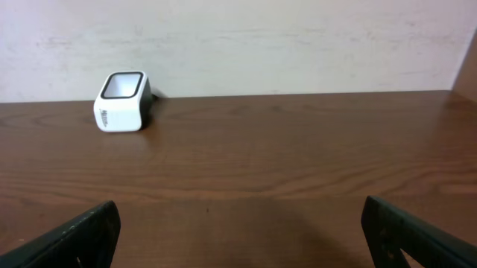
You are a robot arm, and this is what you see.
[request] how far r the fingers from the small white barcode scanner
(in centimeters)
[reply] 41.6
